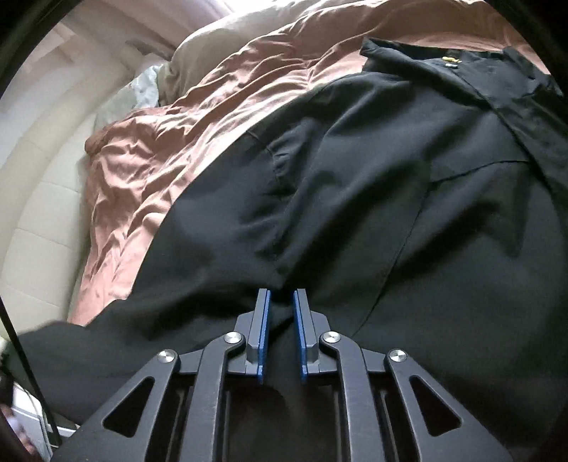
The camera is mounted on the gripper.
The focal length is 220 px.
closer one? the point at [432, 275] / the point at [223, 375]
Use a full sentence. Depth-wise, of the point at [432, 275] and the point at [223, 375], the nearer is the point at [223, 375].
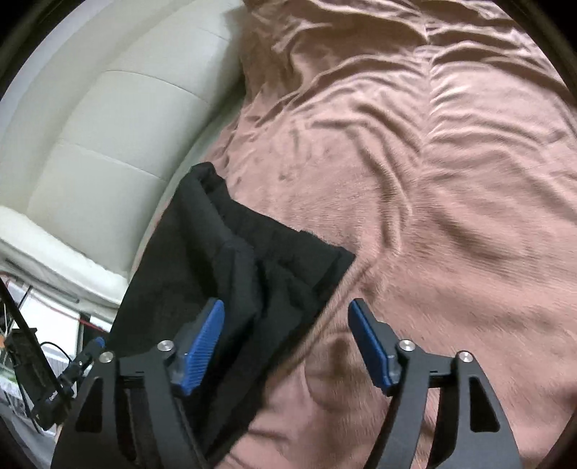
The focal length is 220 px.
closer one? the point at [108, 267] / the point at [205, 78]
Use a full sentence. Depth-wise, of the point at [108, 267] and the point at [205, 78], the nearer is the point at [108, 267].
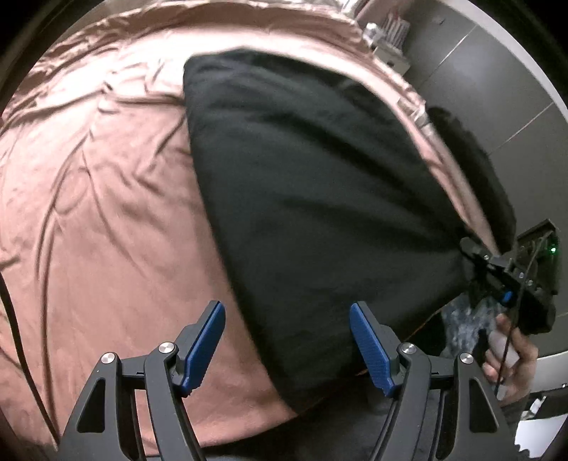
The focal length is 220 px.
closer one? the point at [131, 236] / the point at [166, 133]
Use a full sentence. Depth-wise, of the point at [131, 236] and the point at [166, 133], the nearer is the point at [131, 236].
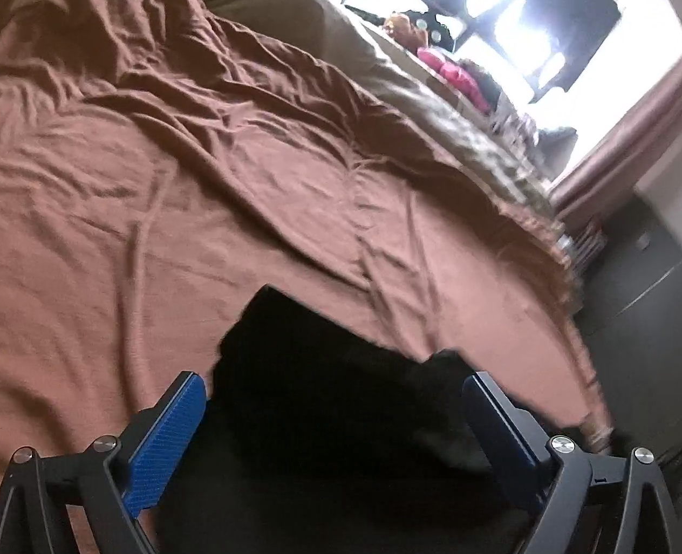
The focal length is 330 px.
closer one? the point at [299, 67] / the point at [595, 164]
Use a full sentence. Depth-wise, of the point at [299, 67] and the point at [595, 164], the nearer is the point at [299, 67].
